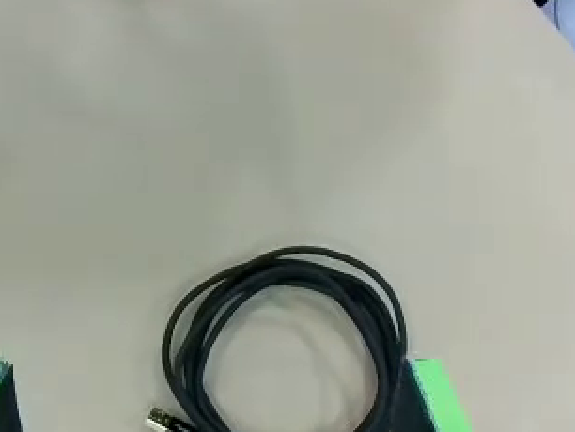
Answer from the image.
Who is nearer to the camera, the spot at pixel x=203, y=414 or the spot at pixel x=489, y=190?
the spot at pixel x=203, y=414
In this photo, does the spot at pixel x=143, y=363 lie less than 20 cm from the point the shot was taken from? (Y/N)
N
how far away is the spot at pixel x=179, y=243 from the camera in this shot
39.7 cm
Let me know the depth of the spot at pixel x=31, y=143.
39.7 cm
